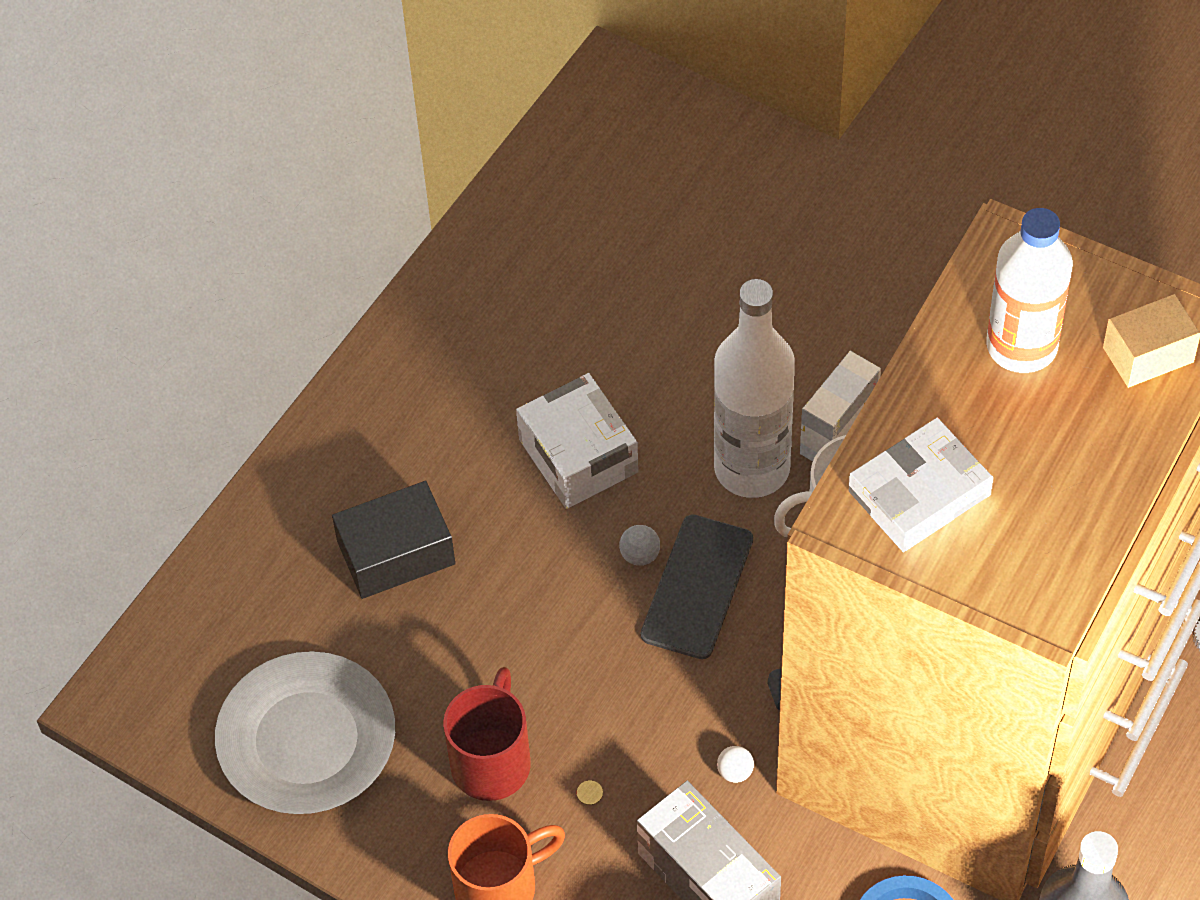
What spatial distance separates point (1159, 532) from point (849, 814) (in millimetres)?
473

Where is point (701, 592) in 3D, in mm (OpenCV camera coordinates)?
(98, 138, 2971)

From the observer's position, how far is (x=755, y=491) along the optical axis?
3.02 m

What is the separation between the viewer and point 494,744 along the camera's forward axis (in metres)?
2.90

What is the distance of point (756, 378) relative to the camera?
2.87 m

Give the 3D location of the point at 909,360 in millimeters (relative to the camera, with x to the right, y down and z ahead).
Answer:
(258, -75, 2556)

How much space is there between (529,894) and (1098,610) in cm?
63.5

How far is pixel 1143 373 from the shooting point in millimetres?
2525

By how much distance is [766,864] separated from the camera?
2746 millimetres

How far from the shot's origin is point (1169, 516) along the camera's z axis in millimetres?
2522

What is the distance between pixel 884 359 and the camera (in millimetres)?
3117

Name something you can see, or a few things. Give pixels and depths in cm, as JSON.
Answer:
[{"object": "bottle", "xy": [1029, 294], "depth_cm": 245.1}, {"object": "box", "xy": [920, 484], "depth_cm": 245.7}]

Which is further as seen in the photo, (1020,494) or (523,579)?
(523,579)

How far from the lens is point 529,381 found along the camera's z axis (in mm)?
3116

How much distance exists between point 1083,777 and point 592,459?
22.74 inches

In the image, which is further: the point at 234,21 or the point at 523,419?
the point at 234,21

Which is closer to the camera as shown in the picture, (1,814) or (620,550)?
(620,550)

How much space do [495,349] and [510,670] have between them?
372mm
